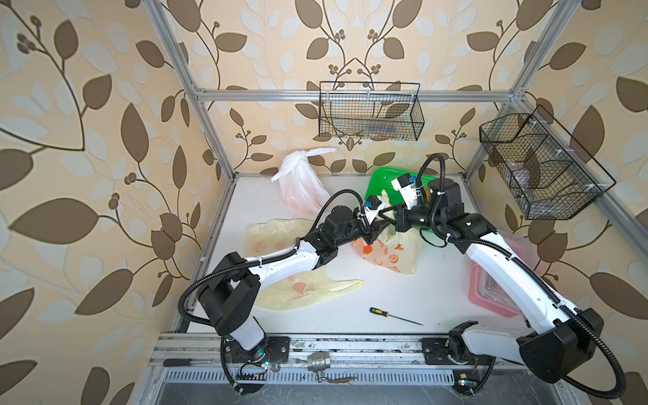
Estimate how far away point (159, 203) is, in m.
0.79
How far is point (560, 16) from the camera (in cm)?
73.0
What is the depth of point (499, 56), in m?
0.84
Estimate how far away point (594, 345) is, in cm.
41.2
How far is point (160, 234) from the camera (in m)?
0.79
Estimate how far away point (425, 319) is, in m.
0.81
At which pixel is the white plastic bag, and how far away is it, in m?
(303, 190), 1.002 m
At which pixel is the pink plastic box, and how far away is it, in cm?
(482, 292), 78.6 cm
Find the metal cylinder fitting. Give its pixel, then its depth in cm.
(318, 361), 70.0 cm
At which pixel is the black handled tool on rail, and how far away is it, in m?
(183, 362), 0.730 m
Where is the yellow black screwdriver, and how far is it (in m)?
(378, 311), 0.820 m
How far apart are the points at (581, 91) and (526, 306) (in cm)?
64.8
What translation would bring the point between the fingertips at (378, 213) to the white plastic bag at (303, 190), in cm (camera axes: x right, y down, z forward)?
-25.4, -7.8, 27.0
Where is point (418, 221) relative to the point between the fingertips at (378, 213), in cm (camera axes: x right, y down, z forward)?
8.3, 1.3, -10.2
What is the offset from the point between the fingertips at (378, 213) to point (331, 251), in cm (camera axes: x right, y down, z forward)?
-13.7, 9.0, -10.2
